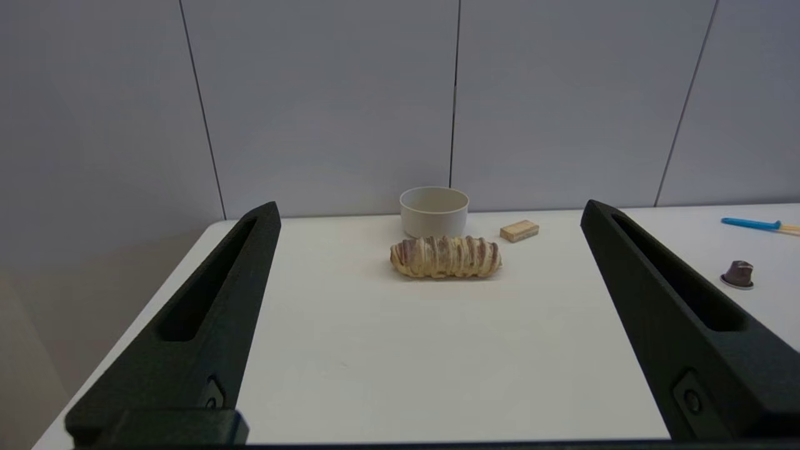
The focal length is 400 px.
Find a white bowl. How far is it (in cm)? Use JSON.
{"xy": [445, 200], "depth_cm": 69.1}
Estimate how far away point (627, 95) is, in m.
0.671
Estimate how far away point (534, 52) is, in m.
0.626
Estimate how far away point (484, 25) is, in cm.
60.2
